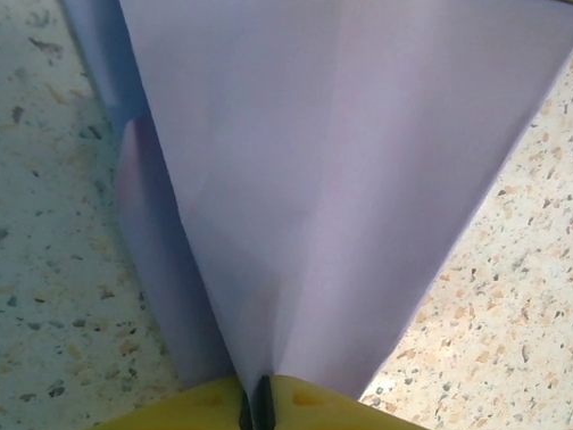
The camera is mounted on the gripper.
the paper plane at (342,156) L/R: right
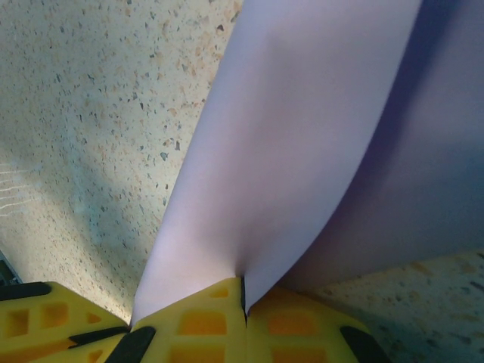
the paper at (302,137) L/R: right
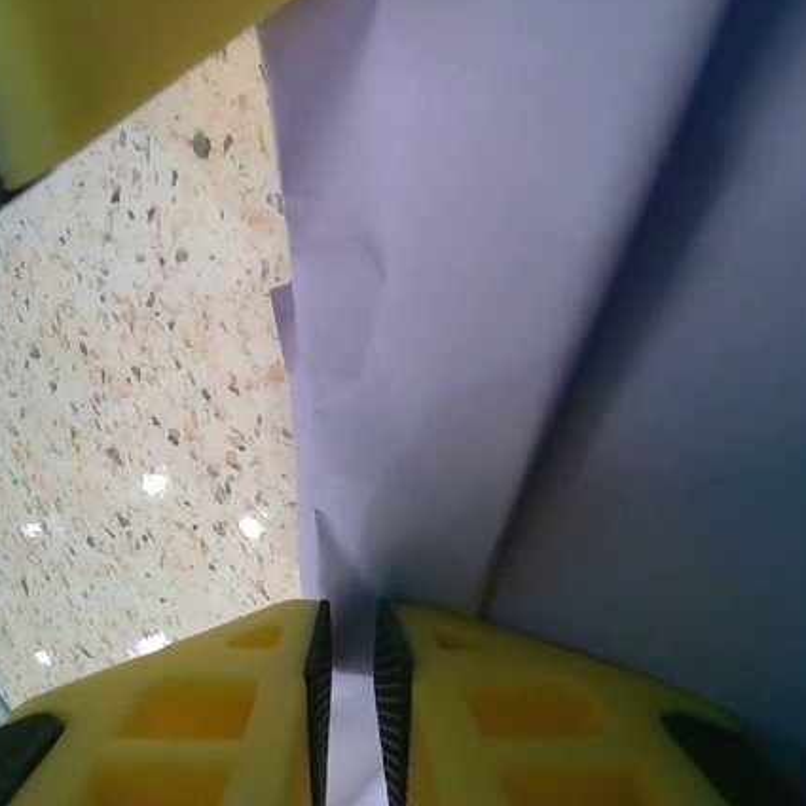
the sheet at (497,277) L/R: right
